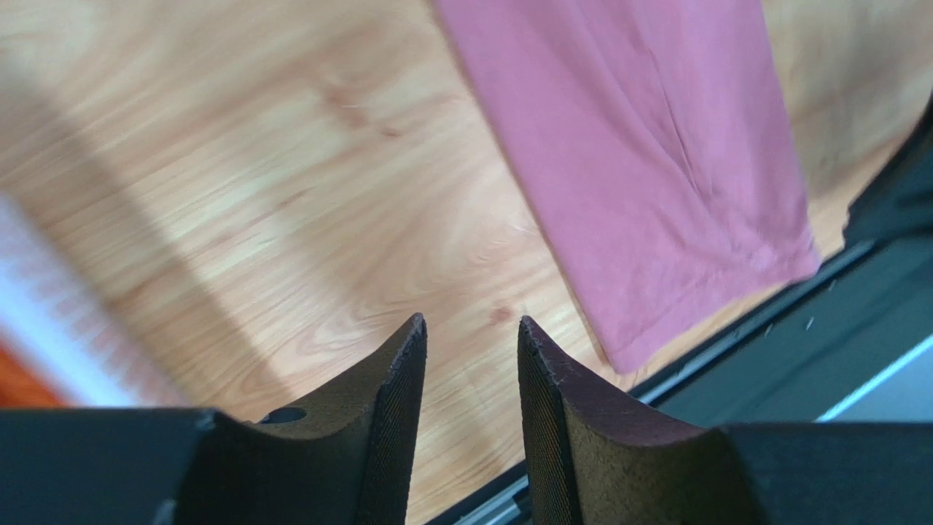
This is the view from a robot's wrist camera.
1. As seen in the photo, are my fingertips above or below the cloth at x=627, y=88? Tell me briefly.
In the photo, the fingertips are below the cloth at x=627, y=88.
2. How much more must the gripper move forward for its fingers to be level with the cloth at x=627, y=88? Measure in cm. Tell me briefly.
21 cm ahead.
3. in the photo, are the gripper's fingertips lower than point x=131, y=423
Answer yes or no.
No.
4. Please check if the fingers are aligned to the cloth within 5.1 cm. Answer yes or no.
no
